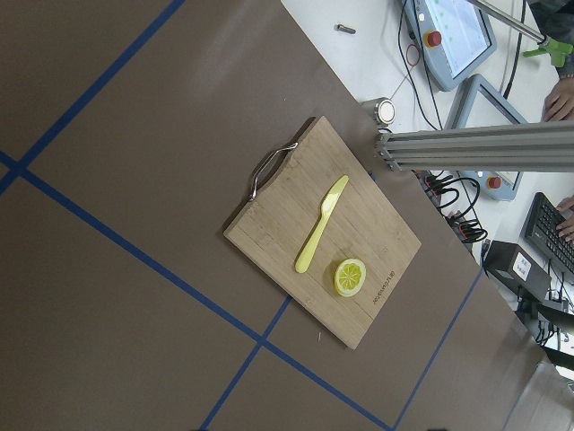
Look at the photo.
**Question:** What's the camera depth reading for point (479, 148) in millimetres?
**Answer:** 571mm

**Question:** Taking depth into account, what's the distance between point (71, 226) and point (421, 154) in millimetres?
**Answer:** 508mm

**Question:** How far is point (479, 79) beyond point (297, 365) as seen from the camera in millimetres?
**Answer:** 291mm

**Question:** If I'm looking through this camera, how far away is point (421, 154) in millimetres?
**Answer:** 662mm

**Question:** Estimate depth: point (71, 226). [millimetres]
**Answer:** 487mm

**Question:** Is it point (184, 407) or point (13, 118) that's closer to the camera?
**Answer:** Point (13, 118)

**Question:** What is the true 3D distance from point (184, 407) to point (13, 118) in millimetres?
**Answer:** 425mm

